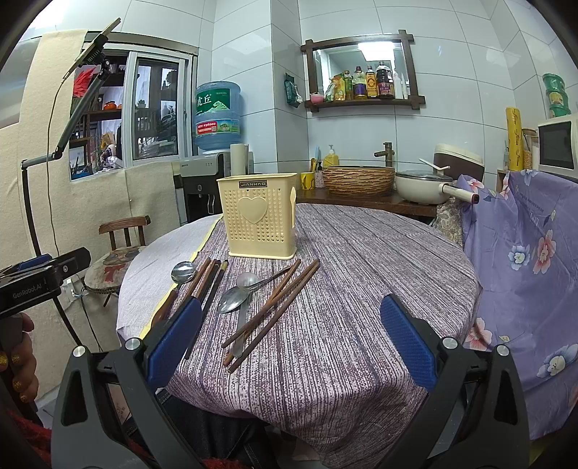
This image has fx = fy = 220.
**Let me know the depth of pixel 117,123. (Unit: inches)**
32.8 in

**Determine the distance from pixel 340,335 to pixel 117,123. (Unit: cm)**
137.2 cm

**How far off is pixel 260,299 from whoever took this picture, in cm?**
29.1 cm

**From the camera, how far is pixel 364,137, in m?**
1.216 m

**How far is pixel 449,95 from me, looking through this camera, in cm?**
85.9 cm

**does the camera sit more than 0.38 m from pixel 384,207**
yes

